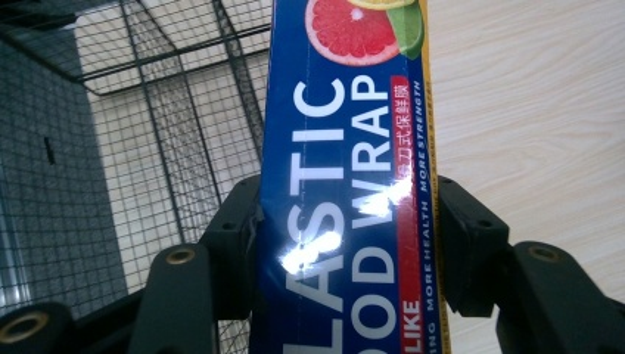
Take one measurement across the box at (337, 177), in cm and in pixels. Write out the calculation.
Physical size ≈ 4.7 cm
Edge pixels: (263, 177), (435, 177)
Apparent size = 435 − 263 = 172 px
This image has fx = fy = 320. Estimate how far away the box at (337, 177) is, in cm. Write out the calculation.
Distance from the camera = focal length × physical size / apparent size = 320 × 4.7 / 172 = 8.7 cm
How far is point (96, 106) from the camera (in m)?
0.39
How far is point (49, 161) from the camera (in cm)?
103.2
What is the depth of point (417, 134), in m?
0.09
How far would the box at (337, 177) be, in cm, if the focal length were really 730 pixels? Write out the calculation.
Distance from the camera = focal length × physical size / apparent size = 730 × 4.7 / 172 = 19.9 cm
